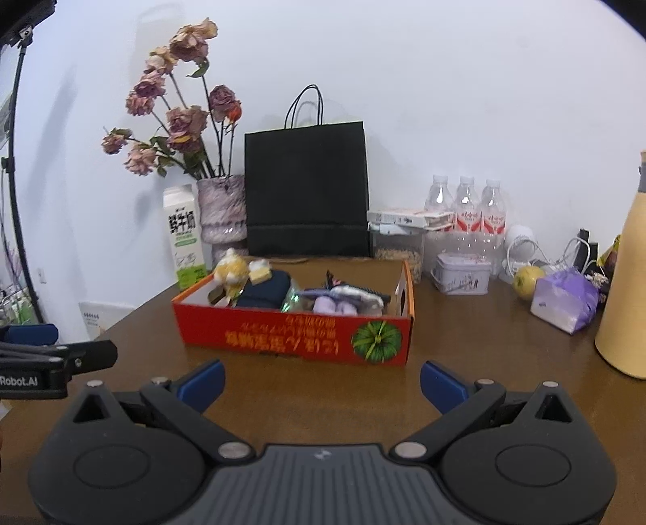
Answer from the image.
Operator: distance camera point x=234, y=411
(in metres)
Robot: 0.290
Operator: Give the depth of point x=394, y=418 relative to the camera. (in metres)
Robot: 0.272
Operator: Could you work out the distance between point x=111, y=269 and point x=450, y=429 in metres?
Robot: 1.151
